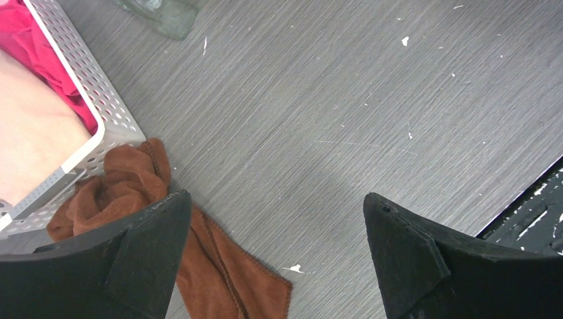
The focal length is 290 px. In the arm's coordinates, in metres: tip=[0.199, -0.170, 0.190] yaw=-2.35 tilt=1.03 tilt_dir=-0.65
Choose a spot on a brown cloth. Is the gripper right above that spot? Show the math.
Brown cloth: at (229, 288)
Spot straight below the gripper: (310, 200)
Error right in the picture ≈ -0.089 m
Error up in the picture ≈ -0.096 m
Picture right, in the arm's axes = (cos(yaw), sin(yaw)) = (cos(-2.35), sin(-2.35)) = (-0.703, -0.711)
Picture up, in the arm's axes = (-sin(yaw), cos(yaw)) = (0.711, -0.703)
Move = error right × picture right + error up × picture up = -0.089 × (-0.703, -0.711) + (-0.096) × (0.711, -0.703) = (-0.006, 0.131) m
Target = tip + move = (0.199, -0.170) + (-0.006, 0.131) = (0.193, -0.039) m
Distance to move = √((-0.006)² + 0.131²) = 0.131 m
Lined up (within 0.02 m)? 0.131 ≥ 0.02, so no
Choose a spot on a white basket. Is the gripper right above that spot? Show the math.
White basket: at (26, 216)
Spot straight below the gripper: (310, 200)
Error right in the picture ≈ -0.301 m
Error up in the picture ≈ -0.019 m
Picture right, in the arm's axes = (cos(yaw), sin(yaw)) = (cos(-2.35), sin(-2.35)) = (-0.703, -0.711)
Picture up, in the arm's axes = (-sin(yaw), cos(yaw)) = (0.711, -0.703)
Move = error right × picture right + error up × picture up = -0.301 × (-0.703, -0.711) + (-0.019) × (0.711, -0.703) = (0.198, 0.227) m
Target = tip + move = (0.199, -0.170) + (0.198, 0.227) = (0.397, 0.057) m
Distance to move = √(0.198² + 0.227²) = 0.301 m
Lined up (within 0.02 m)? 0.301 ≥ 0.02, so no
